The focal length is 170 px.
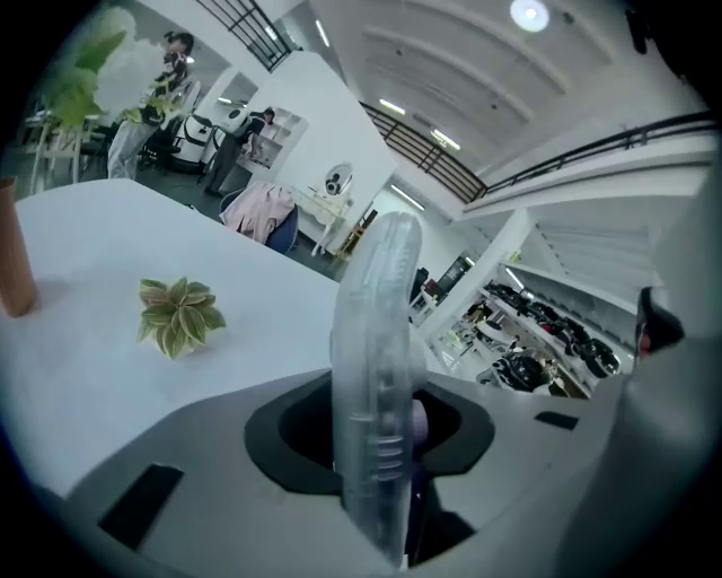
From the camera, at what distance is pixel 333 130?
2.369m

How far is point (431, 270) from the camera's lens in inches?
200.43

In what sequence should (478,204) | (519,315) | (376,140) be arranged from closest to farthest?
1. (519,315)
2. (376,140)
3. (478,204)

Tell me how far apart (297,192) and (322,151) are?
93.2 cm

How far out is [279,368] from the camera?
198 millimetres

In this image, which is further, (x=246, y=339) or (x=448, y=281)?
(x=448, y=281)

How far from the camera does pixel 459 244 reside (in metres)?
4.777

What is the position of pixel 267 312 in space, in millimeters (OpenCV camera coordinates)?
(-163, 42, 268)

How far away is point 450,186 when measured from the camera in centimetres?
373.6

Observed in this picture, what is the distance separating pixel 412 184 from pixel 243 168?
369.3cm

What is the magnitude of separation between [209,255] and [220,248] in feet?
0.144

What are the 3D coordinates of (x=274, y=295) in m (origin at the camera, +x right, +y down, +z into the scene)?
(-0.176, 0.015, 0.315)

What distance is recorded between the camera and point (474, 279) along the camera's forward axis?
1.928 meters

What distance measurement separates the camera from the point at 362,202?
107.18 inches

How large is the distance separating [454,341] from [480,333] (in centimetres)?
108.1

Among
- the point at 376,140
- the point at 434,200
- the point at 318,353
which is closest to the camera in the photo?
the point at 318,353

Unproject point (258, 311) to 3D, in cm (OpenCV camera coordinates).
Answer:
(-17.3, 3.9, 25.6)

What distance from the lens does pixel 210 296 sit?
150 mm

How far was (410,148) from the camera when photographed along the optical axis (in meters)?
3.613

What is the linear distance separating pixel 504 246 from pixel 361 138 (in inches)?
110.50

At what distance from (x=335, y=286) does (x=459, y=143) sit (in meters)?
7.605

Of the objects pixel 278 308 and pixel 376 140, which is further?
pixel 376 140

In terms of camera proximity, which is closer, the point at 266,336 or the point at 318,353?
the point at 266,336
